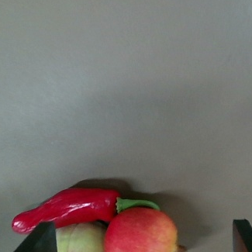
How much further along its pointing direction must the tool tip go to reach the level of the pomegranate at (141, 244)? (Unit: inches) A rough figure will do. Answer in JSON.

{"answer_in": 5}

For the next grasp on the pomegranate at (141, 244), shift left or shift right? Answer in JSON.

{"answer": "left"}

